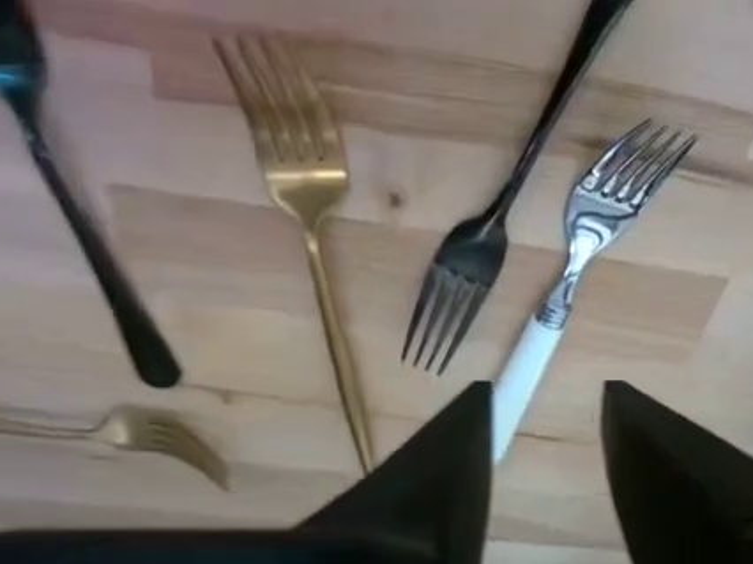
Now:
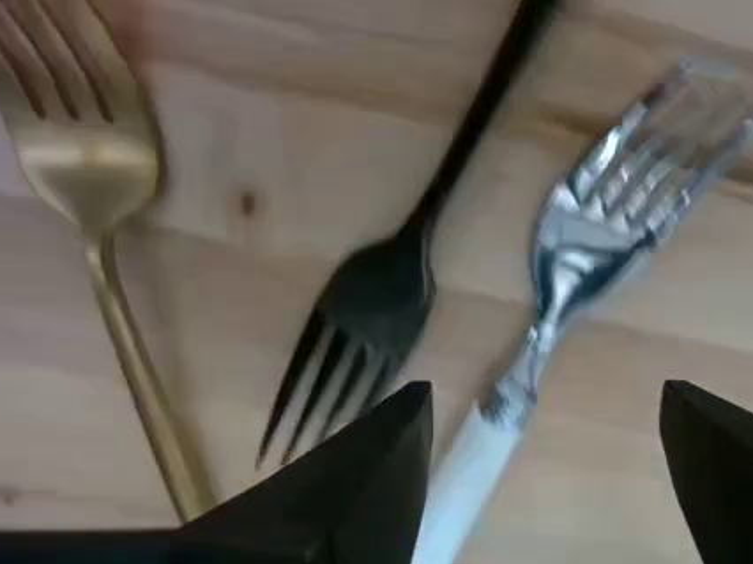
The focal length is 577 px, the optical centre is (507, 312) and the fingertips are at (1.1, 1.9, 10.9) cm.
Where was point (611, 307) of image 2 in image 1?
[615, 250]
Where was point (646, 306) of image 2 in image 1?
[638, 248]
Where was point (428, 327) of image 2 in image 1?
[502, 269]
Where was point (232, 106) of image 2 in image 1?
[387, 146]
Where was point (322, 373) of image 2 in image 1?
[437, 303]
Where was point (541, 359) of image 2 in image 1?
[572, 285]
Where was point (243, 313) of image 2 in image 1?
[388, 268]
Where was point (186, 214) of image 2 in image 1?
[356, 209]
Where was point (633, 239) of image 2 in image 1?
[625, 211]
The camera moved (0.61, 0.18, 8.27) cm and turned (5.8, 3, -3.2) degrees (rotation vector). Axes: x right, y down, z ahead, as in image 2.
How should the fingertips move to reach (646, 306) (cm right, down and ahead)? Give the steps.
In image 1: (638, 248)
Lens distortion: small
Corrected for the turn = (638, 248) rotated by (-5.8, -3, 3.2) degrees = (608, 313)
Parallax in x = 608 - 646 = -38 px
Pixels from centre = 608 - 507 = 101 px
Depth = (focal length * move right - pixels from centre * move ahead) / parallax = (577 * 0.61 - 101 * 8.27) / (-38) = (351.97 - 835.27) / (-38) = -483.3 / (-38) = 12.7 cm
Right of the camera = (x - centre x) * depth / focal length = (646 - 507) * 12.7 / 577 = 3.1 cm
Down from the camera = (y - centre y) * depth / focal length = (306 - 312) * 12.7 / 577 = -0.1 cm
From the fingertips = (right, down, depth) - fingertips = (3.1, -0.1, 12.7) - (1.1, 1.9, 10.9) = (2.0, -2.0, 1.8) cm
Is that point where the fingertips would close? no
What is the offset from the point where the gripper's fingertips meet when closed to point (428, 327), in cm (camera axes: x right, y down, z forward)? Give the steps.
In image 1: (502, 269)
Lens distortion: small
Corrected for the turn = (502, 269) rotated by (-5.8, -3, 3.2) degrees = (473, 326)
Parallax in x = 473 - 428 = 45 px
Pixels from centre = 473 - 507 = -34 px
Depth = (focal length * move right - pixels from centre * move ahead) / parallax = (577 * 0.61 - (-34) * 8.27) / 45 = (351.97 - (-281.18)) / 45 = 633.15 / 45 = 14.1 cm
Right of the camera = (x - centre x) * depth / focal length = (428 - 507) * 14.1 / 577 = -1.9 cm
Down from the camera = (y - centre y) * depth / focal length = (327 - 312) * 14.1 / 577 = 0.4 cm
From the fingertips = (right, down, depth) - fingertips = (-1.9, 0.4, 14.1) - (1.1, 1.9, 10.9) = (-3.0, -1.5, 3.2) cm
Is that point where the fingertips would close? no
